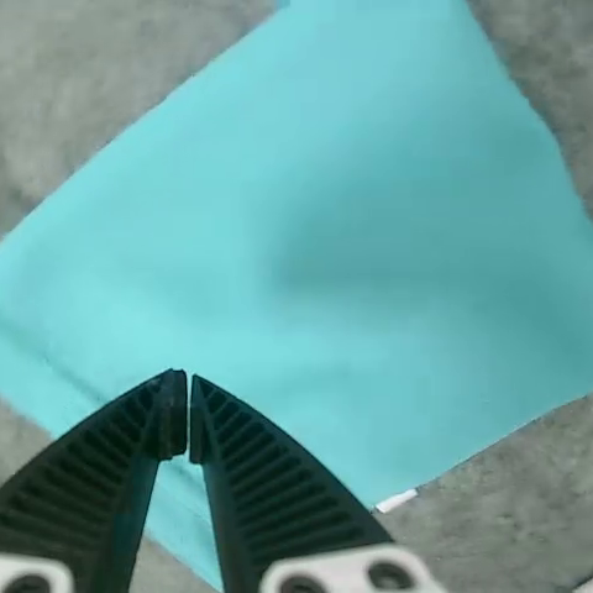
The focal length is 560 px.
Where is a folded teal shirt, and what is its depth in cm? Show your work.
Location: (310, 247)
Edge pixels: (146, 114), (435, 476)
Apparent size = sqrt((435 - 146)**2 + (476 - 114)**2) = 463 px
Physical size ~ 16.2 cm
Distance = focal length * physical size / apparent size = 560 * 16.2 / 463 = 19.6 cm
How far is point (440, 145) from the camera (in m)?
0.170
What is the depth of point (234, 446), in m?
0.108
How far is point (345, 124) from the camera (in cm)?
16.8
